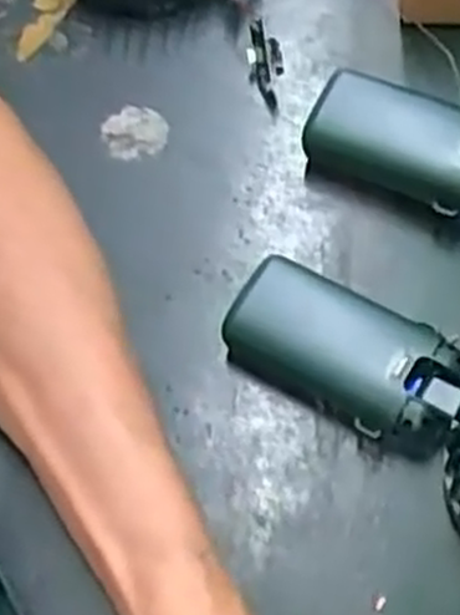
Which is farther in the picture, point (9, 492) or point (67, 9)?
point (67, 9)

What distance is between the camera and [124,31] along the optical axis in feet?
1.564

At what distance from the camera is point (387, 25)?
1.521 ft

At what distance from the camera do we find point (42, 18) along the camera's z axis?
18.95 inches

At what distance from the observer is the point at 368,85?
1.376 ft

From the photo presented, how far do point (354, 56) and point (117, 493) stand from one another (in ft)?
0.812

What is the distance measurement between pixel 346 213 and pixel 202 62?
4.36 inches

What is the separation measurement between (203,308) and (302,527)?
104mm

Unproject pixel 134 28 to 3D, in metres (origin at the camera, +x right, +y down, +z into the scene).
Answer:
(-0.047, -0.140, 0.478)

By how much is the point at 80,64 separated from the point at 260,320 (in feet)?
0.580

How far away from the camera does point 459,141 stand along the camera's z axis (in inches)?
15.53

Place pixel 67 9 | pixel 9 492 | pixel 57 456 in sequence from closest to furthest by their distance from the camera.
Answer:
pixel 57 456 → pixel 9 492 → pixel 67 9

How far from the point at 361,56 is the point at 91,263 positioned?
181 mm

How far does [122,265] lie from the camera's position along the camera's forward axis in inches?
16.71

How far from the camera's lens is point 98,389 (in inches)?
13.58

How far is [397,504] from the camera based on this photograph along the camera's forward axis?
377 millimetres

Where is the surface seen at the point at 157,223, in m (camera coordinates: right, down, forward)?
(-0.033, -0.038, 0.431)

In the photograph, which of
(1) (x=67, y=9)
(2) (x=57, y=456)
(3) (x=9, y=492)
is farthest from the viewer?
(1) (x=67, y=9)

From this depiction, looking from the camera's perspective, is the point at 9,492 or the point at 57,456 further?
the point at 9,492

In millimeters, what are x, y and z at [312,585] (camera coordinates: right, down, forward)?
(32, 107, 364)

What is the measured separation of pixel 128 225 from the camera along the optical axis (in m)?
0.430

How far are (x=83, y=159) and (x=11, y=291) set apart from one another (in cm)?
10.8
